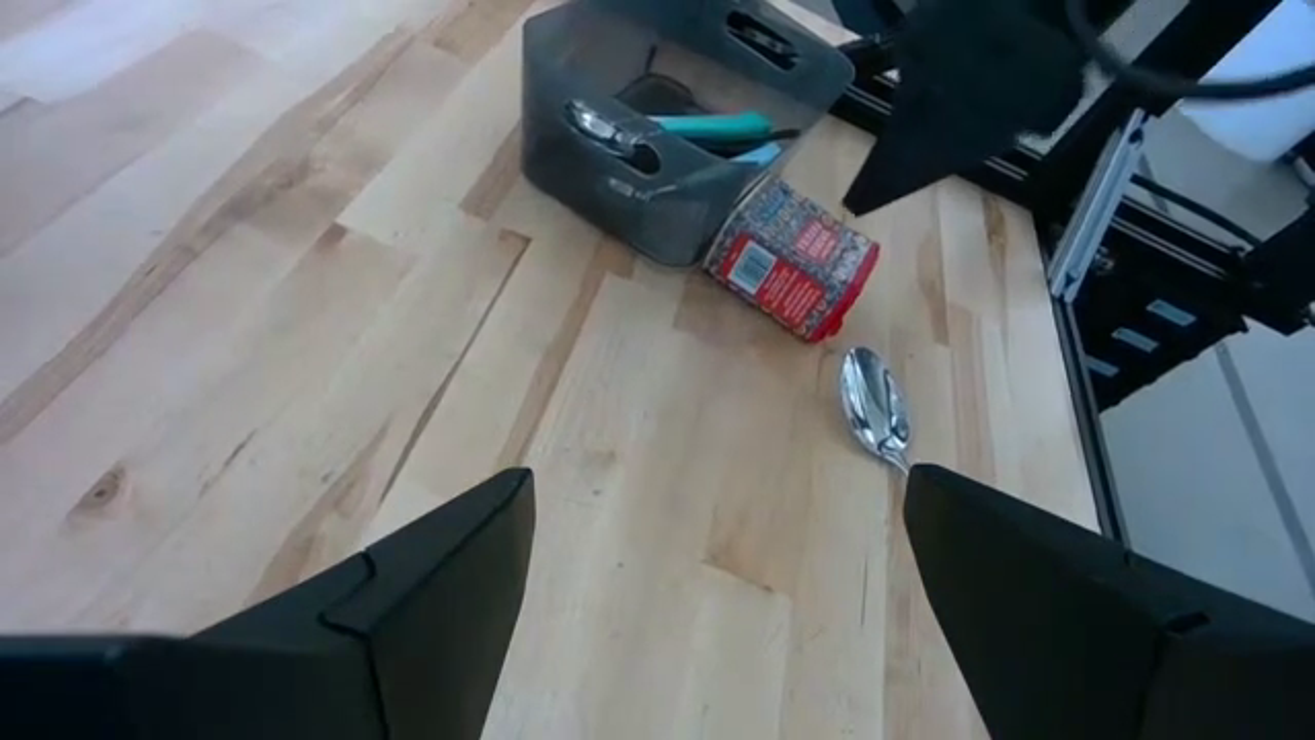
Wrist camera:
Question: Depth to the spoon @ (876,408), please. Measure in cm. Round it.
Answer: 36 centimeters

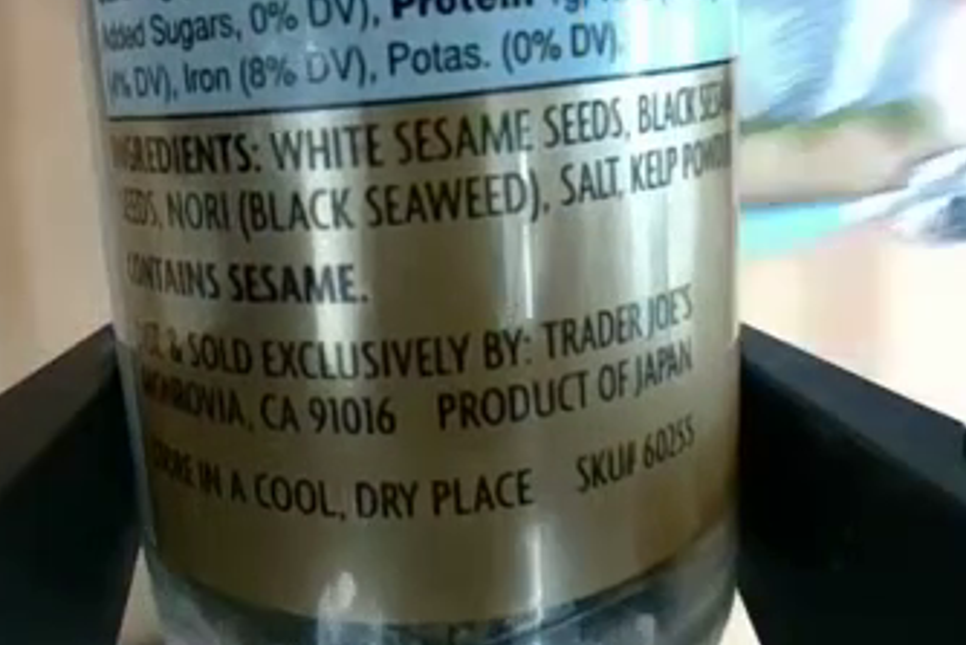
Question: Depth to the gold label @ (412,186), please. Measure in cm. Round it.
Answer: 7 centimeters

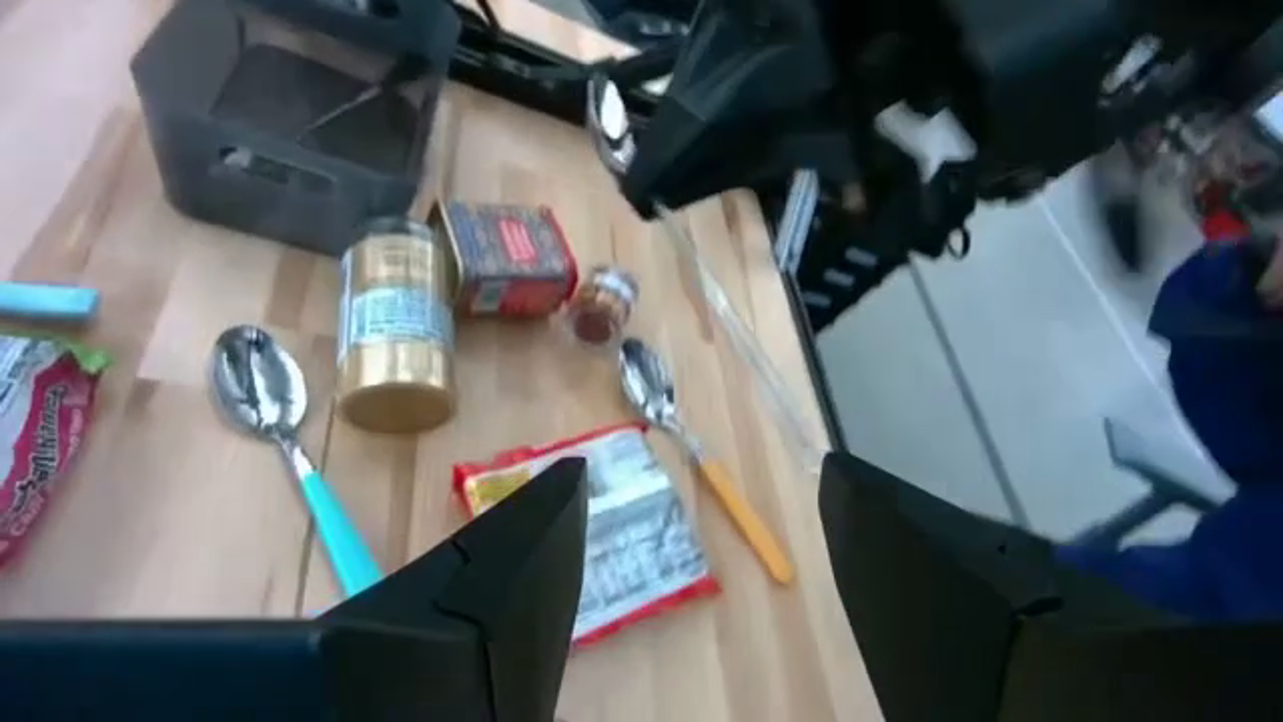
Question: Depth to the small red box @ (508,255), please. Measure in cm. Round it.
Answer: 40 centimeters

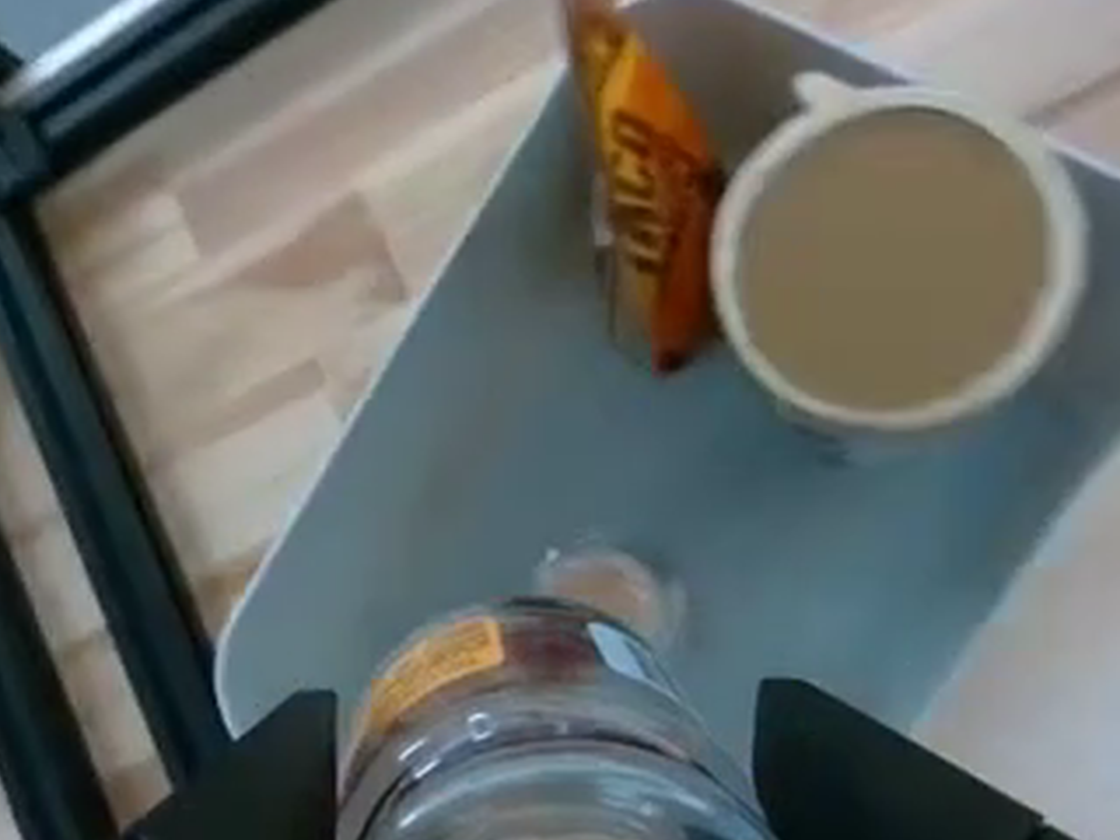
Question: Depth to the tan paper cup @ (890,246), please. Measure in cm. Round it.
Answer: 19 centimeters

